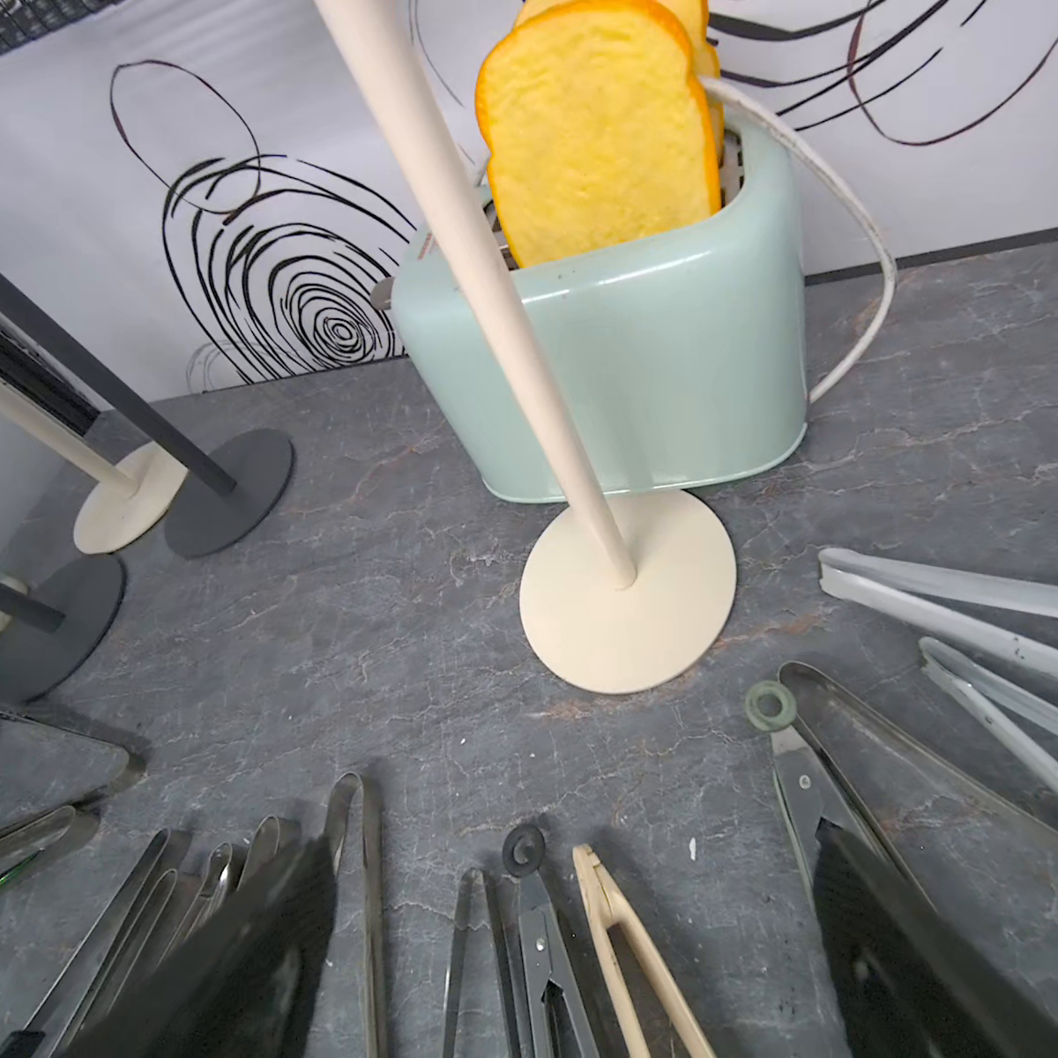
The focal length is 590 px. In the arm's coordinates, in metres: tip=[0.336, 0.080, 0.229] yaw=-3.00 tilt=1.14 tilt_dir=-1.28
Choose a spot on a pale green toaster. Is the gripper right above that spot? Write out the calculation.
Pale green toaster: at (668, 321)
Spot straight below the gripper: (731, 961)
Gap right in the image ≈ 0.022 m, ignoring height (the point only appears left of the landing spot because of the viewpoint)
Gap up in the image ≈ 0.232 m
Image right, in the arm's axes = (cos(yaw), sin(yaw)) = (cos(-3.00), sin(-3.00)) = (-0.990, -0.141)
Image up, in the arm's axes = (-sin(yaw), cos(yaw)) = (0.141, -0.990)
Move = gap right · image right + gap up · image up = 0.022 · (-0.990, -0.141) + 0.232 · (0.141, -0.990) = (0.011, -0.233) m
New position = tip + move = (0.336, 0.080) + (0.011, -0.233) = (0.347, -0.153) m
Length of the move = √(0.011² + (-0.233)²) = 0.233 m
Lined up (within 0.02 m)? 0.233 ≥ 0.02, so no
